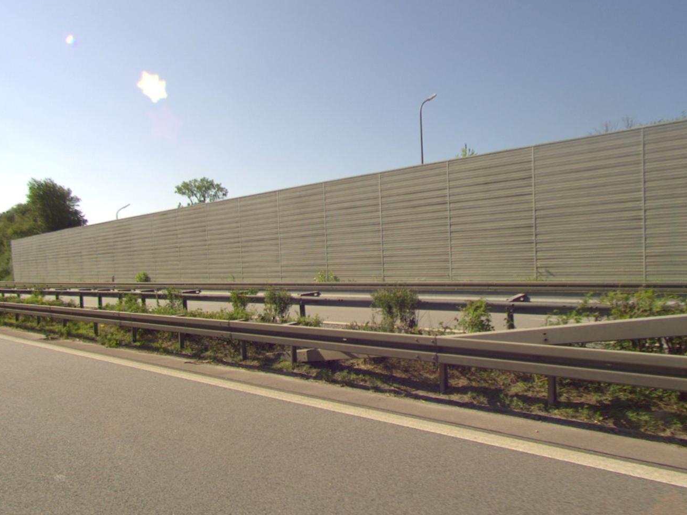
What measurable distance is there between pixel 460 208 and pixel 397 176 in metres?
3.93

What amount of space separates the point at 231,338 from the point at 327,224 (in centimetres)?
2135

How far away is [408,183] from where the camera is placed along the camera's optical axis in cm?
2613

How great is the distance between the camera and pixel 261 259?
33978 millimetres

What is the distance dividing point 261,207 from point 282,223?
233 centimetres

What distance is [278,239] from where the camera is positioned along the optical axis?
32.7 meters

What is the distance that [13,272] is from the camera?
74306mm

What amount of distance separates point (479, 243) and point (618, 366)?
19203 millimetres

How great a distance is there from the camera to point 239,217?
35426 millimetres

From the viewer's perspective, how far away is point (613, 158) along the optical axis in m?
20.1

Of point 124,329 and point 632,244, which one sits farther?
point 632,244

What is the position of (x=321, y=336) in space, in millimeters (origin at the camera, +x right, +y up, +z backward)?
(-309, -1080, -7373)

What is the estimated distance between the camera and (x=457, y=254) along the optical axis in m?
24.4

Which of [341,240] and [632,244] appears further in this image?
[341,240]

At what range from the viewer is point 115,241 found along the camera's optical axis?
48411mm

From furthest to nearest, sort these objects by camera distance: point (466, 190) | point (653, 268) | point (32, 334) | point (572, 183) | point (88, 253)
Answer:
point (88, 253)
point (466, 190)
point (572, 183)
point (653, 268)
point (32, 334)

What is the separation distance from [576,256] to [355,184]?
11982mm

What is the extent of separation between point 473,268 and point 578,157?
6.19 meters

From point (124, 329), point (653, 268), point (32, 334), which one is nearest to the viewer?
point (124, 329)

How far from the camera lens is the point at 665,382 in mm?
4625

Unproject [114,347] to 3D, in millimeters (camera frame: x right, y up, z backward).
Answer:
(-5138, -1964, -11734)

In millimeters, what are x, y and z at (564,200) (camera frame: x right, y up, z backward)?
(8827, 2192, -21288)
